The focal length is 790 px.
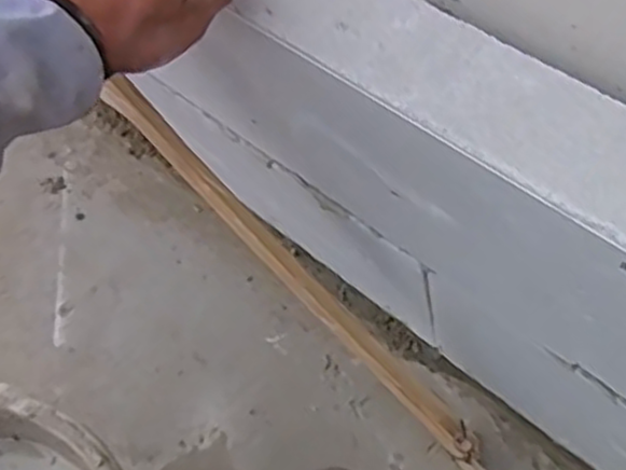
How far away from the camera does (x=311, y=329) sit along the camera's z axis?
2.788ft

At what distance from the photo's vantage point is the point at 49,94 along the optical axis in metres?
0.381

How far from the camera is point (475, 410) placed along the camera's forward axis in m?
0.776

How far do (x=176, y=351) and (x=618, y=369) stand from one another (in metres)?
0.506

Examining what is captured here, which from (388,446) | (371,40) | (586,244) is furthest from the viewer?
(388,446)

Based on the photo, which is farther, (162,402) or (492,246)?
(162,402)

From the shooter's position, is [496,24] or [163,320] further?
[163,320]

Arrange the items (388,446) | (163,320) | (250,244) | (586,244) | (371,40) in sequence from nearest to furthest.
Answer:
(586,244), (371,40), (250,244), (388,446), (163,320)

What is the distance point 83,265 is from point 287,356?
270mm

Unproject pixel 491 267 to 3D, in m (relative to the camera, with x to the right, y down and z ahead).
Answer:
(0.120, 0.022, 0.523)

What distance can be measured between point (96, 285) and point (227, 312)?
16.4cm

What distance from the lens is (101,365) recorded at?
2.873 ft

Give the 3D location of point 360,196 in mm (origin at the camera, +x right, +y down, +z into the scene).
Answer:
(37, -30, 612)

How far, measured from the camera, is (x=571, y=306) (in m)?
0.475

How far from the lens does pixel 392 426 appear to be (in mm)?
786

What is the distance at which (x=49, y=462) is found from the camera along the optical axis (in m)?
0.692

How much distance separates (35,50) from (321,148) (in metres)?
0.265

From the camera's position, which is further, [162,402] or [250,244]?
[162,402]

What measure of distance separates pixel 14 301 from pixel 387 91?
2.130 ft

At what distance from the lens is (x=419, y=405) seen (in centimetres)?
69.6

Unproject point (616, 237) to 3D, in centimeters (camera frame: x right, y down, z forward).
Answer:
(15.1, 0.2, 37.9)

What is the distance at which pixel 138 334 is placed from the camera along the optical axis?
888 millimetres

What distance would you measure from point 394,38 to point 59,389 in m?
0.581
